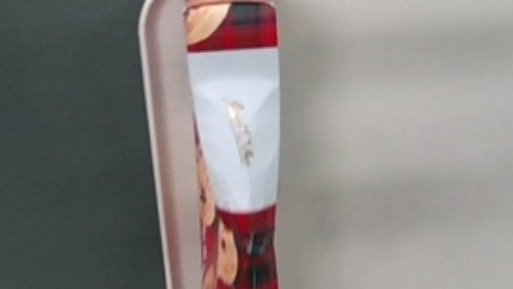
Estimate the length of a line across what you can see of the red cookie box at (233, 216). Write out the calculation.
Physical size ≈ 3.3 cm
Endpoints: (199, 218), (275, 215)
Size in pixels = √((275 − 199)² + (218 − 215)²) = 76 px
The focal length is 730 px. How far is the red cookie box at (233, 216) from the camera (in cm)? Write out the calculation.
Distance = focal length × physical size / size in pixels = 730 × 3.3 / 76 = 31.7 cm
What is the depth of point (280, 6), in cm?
36.0
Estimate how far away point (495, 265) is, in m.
0.424
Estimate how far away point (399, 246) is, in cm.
41.6
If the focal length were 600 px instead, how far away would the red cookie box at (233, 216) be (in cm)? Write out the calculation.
Distance = focal length × physical size / size in pixels = 600 × 3.3 / 76 = 26.1 cm
